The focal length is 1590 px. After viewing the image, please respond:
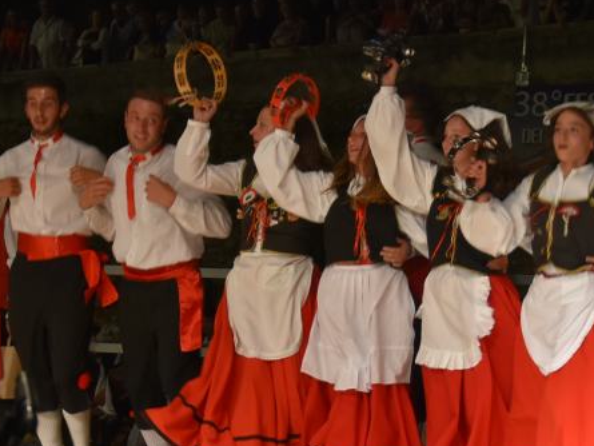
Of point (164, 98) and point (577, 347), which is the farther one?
point (164, 98)

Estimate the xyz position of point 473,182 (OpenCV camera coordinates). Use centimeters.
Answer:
(64, -15, 579)

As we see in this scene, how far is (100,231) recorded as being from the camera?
6.81 metres

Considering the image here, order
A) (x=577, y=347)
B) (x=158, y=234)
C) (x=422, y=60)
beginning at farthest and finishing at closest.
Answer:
(x=422, y=60) > (x=158, y=234) > (x=577, y=347)

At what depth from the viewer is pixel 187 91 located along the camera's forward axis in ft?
21.3

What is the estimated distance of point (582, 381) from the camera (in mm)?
5538

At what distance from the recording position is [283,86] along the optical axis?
6319 mm

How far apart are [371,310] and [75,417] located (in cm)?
158

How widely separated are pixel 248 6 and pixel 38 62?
10.1ft

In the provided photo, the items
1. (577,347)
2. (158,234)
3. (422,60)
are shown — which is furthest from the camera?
(422,60)

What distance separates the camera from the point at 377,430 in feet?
19.7

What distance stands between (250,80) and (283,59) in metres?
0.45

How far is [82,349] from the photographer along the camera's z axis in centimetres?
682

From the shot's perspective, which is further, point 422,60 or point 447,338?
point 422,60

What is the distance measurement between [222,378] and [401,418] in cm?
79

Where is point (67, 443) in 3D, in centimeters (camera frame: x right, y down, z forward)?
(-128, 123, 890)

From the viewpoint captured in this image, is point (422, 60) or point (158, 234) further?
point (422, 60)

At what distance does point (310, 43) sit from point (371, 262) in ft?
29.2

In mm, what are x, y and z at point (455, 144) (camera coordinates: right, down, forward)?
(582, -286, 5820)

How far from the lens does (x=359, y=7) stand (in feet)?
47.4

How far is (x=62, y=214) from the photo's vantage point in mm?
6801

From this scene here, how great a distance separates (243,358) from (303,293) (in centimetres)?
36

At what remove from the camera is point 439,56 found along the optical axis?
1332 cm
